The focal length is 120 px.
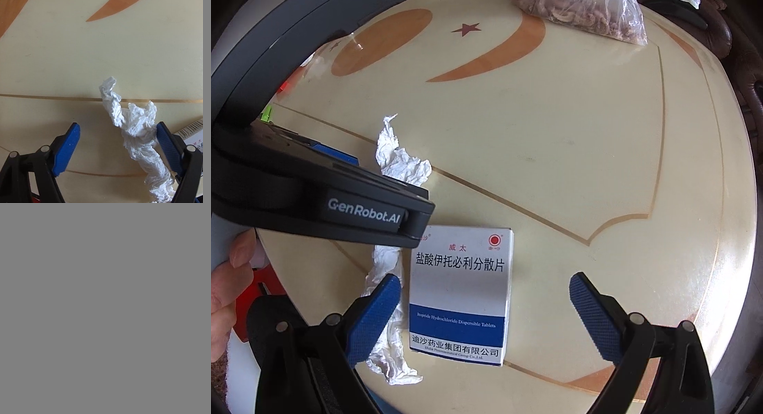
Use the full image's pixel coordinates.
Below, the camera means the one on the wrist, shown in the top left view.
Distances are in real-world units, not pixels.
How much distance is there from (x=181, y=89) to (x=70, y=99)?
116mm

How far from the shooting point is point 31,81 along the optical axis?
5.09 inches

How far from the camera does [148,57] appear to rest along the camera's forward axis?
0.350ft

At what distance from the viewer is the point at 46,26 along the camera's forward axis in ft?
0.375

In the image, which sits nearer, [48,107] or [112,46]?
[112,46]

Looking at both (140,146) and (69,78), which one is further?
(69,78)

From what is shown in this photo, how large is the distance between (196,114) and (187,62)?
0.061 m

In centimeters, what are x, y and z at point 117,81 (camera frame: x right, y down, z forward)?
(1.5, -1.9, 11.6)

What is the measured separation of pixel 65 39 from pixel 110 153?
13.5cm

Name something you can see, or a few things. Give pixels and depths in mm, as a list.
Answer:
- table (118, 54): 110 mm

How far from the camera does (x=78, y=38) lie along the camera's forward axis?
4.43 inches

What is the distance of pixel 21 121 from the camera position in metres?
0.144

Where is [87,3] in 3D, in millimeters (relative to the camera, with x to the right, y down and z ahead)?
(-20, -106, 103)

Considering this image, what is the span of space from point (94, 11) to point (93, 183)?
0.704ft

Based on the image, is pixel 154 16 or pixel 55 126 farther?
pixel 55 126

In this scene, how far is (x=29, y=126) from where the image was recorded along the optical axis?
143 millimetres

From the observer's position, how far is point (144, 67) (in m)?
0.109

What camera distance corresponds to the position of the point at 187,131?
10.4 cm
